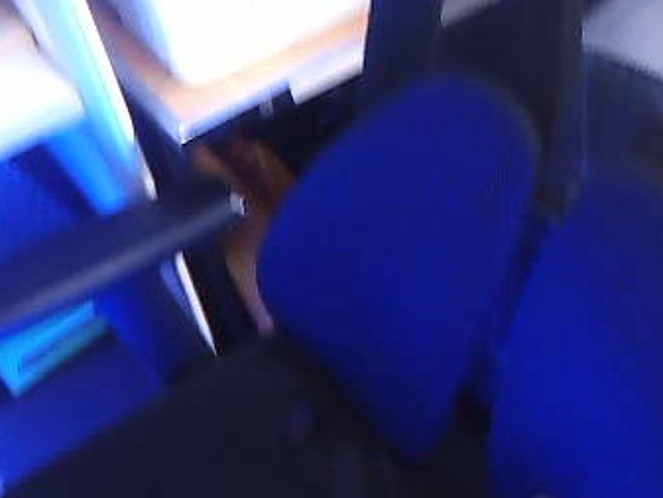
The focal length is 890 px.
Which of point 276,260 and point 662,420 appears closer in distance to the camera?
point 662,420

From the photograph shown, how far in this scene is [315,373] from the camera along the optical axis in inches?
33.01

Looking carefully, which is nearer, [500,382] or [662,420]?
[662,420]

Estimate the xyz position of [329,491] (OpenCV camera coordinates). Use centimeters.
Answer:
(-0.1, 19.7, 75.8)

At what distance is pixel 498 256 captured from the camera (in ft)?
1.835

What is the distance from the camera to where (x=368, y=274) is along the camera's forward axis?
65.6 cm

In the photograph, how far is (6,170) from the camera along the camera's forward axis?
1.075 metres

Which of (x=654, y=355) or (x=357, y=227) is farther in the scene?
(x=357, y=227)

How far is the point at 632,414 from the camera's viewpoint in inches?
19.13

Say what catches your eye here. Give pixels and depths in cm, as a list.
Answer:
- backpack (215,483): 77.7 cm

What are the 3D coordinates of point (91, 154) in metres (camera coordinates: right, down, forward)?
(-0.222, -0.088, 0.832)

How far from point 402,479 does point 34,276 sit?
0.338 metres

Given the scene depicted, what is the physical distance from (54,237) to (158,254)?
8.8 cm

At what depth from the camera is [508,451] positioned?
2.032 ft

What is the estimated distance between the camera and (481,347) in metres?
0.638

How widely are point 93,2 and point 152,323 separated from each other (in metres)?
0.323

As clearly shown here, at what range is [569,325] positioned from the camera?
508 mm

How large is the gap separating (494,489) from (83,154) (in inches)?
18.87
